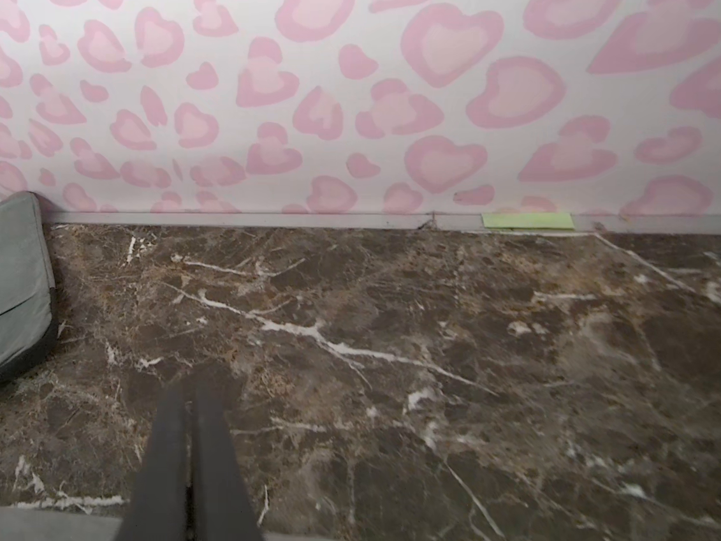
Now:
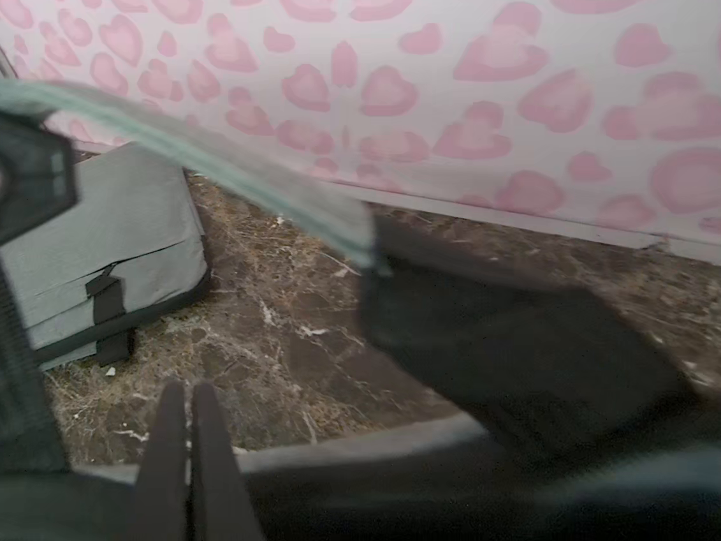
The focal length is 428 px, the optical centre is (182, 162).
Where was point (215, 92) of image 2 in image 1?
[58, 145]
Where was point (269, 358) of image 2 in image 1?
[109, 398]
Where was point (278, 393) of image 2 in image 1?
[114, 431]
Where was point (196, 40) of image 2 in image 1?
[26, 100]
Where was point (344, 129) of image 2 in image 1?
[173, 162]
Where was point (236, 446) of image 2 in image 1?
[72, 497]
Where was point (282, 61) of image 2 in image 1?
[103, 110]
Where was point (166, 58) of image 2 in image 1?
[5, 120]
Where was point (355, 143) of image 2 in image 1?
[186, 173]
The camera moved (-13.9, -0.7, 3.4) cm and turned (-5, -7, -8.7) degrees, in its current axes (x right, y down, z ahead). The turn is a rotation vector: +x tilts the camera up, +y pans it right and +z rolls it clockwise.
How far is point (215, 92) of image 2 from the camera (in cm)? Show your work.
In image 1: (58, 145)
Lens distortion: small
Without the rotation = (58, 145) rotated by (5, 7, 8.7) degrees = (119, 94)
Disparity in x = 119 - 215 = -96 px
Pixels from centre = 119 - 182 = -63 px
Depth = (focal length · move right - pixels from centre · move ahead) / disparity = (428 · (-13.9) - (-63) · 3.4) / (-96) = (-5949.2 - (-214.2)) / (-96) = -5735 / (-96) = 59.7 cm
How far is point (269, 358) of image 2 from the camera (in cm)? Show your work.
In image 1: (109, 398)
Lens distortion: small, but non-square pixels can throw off triangulation
Depth by eye ≈ 43.4 cm
